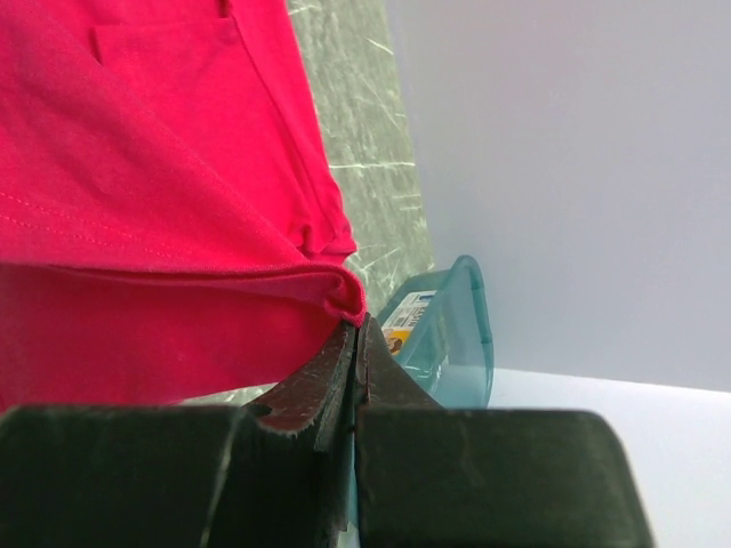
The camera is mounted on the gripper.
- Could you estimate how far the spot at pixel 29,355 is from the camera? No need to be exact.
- about 21 cm
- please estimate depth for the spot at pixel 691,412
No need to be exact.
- about 59 cm
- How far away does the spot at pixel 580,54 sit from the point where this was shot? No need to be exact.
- about 50 cm
